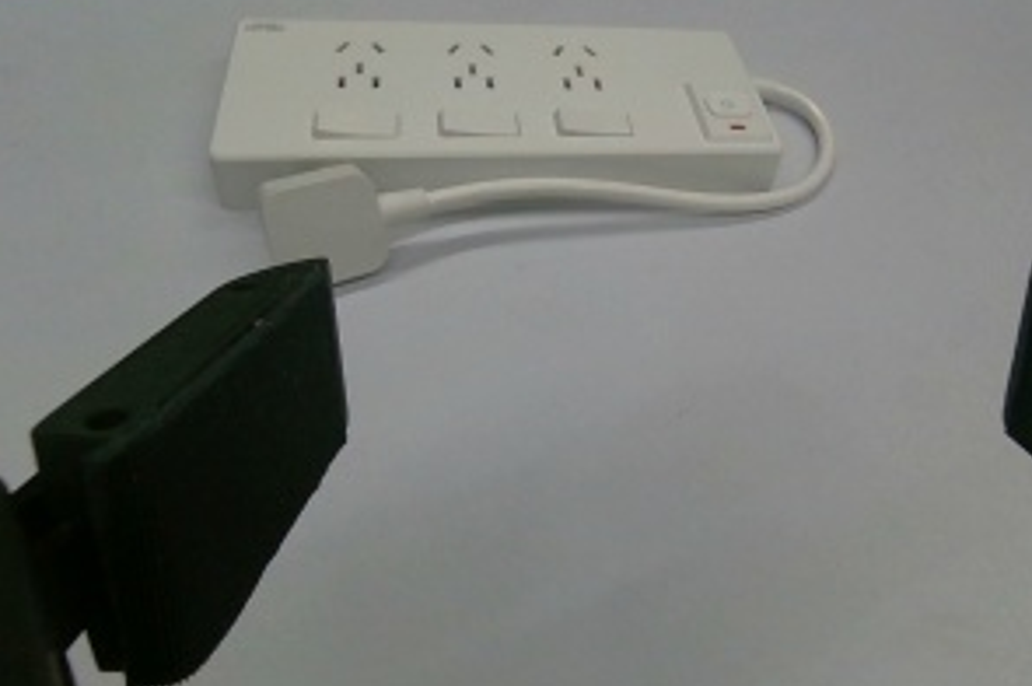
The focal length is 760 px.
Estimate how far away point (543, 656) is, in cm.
19.3
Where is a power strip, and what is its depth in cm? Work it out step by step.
Location: (439, 103)
Edge pixels: (217, 114), (755, 96)
Apparent size = sqrt((755 - 217)^2 + (114 - 96)^2) = 538 px
Actual size ≈ 20.6 cm
Distance = focal length * actual size / apparent size = 760 * 20.6 / 538 = 29.1 cm
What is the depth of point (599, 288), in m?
0.273
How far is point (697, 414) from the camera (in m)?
0.245
